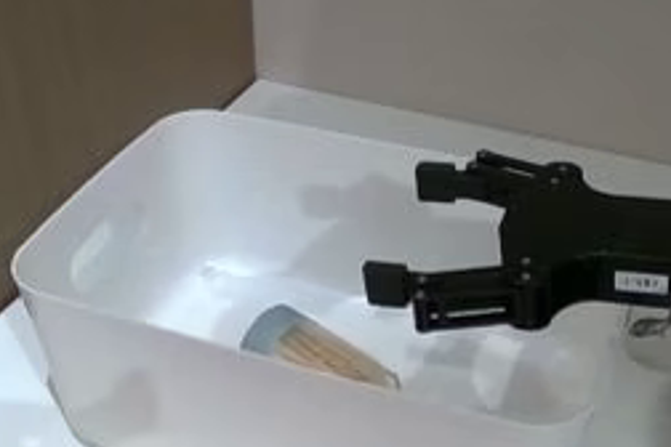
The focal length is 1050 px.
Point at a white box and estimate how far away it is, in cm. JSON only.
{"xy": [224, 219], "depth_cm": 69.4}
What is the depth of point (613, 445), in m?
0.583
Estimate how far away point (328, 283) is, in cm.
69.1
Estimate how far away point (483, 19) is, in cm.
82.7
